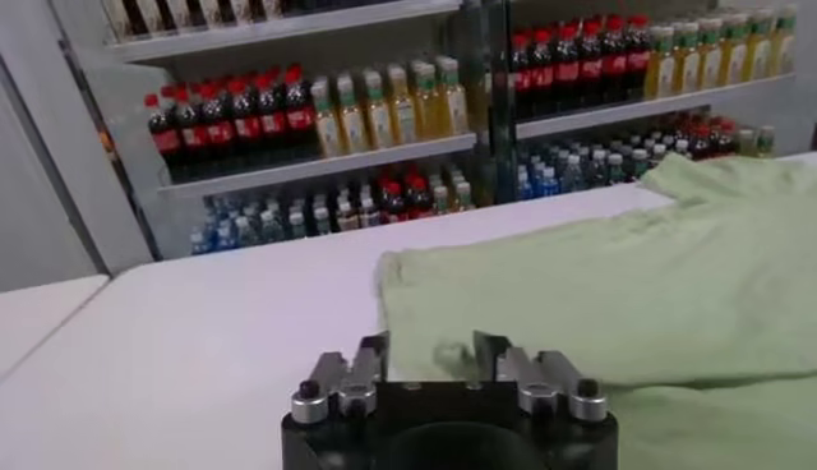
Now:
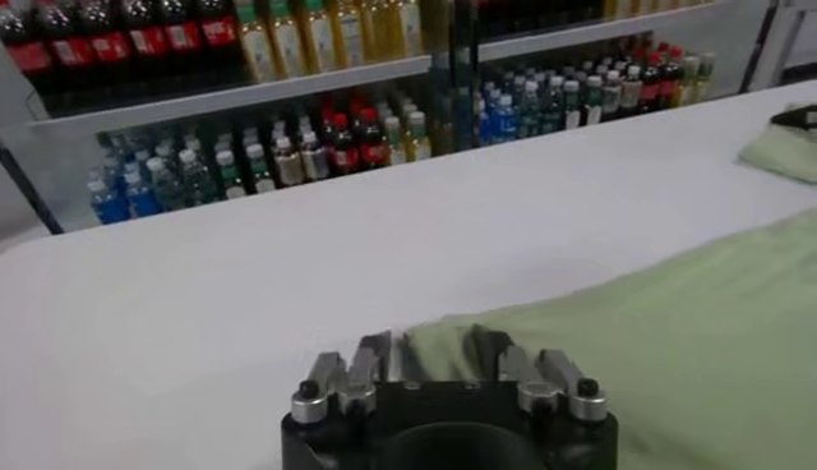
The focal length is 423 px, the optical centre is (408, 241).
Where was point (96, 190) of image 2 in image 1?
[196, 241]
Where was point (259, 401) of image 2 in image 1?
[252, 363]
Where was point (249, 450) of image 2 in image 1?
[238, 388]
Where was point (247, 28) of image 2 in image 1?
[321, 115]
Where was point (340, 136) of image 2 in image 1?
[393, 201]
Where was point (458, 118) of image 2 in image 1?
[502, 187]
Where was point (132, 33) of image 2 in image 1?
[236, 122]
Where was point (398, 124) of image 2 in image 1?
[446, 193]
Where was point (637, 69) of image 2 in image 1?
[686, 143]
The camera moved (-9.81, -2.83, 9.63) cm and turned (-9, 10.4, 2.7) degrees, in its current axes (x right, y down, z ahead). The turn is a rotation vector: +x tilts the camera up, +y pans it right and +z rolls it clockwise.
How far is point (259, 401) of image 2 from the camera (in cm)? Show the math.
In image 1: (252, 363)
Lens distortion: small
Corrected for the turn = (252, 363) rotated by (9, -10.4, -2.7) degrees = (170, 310)
Shift in y = 310 - 401 = -91 px
Pixels from centre = 310 - 241 = 69 px
Depth = (focal length * move down - pixels from centre * move ahead) / shift = (423 * (-2.83) - 69 * 9.63) / (-91) = (-1197.09 - 664.47) / (-91) = -1861.56 / (-91) = 20.5 cm
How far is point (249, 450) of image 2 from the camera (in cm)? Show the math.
In image 1: (238, 388)
Lens distortion: small
Corrected for the turn = (238, 388) rotated by (9, -10.4, -2.7) degrees = (157, 337)
Shift in y = 337 - 450 = -113 px
Pixels from centre = 337 - 241 = 96 px
Depth = (focal length * move down - pixels from centre * move ahead) / shift = (423 * (-2.83) - 96 * 9.63) / (-113) = (-1197.09 - 924.48) / (-113) = -2121.57 / (-113) = 18.8 cm
